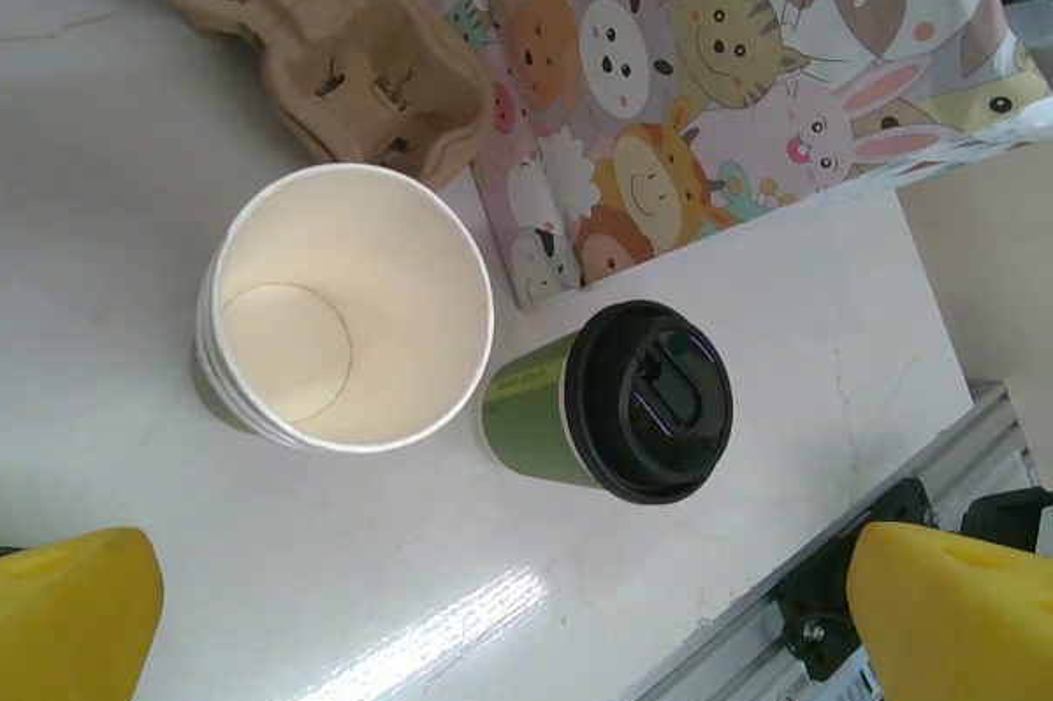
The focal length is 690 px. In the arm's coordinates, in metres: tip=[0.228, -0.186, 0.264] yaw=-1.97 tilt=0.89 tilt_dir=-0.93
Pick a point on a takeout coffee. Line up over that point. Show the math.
Takeout coffee: pixel (614, 399)
Where the gripper would land: (203, 526)
Error right in the picture ~ 0.130 m
Error up in the picture ~ 0.047 m
Picture right, in the arm's axes = (cos(yaw), sin(yaw)) = (cos(-1.97), sin(-1.97)) = (-0.389, -0.921)
Picture up, in the arm's axes = (-sin(yaw), cos(yaw)) = (0.921, -0.389)
Move = error right * picture right + error up * picture up = 0.130 * (-0.389, -0.921) + 0.047 * (0.921, -0.389) = (-0.007, -0.138) m
Target = tip + move = (0.228, -0.186) + (-0.007, -0.138) = (0.221, -0.324) m
Distance to move = sqrt((-0.007)**2 + (-0.138)**2) = 0.138 m
Lined up already (within 0.02 m)? 0.138 >= 0.02, so no
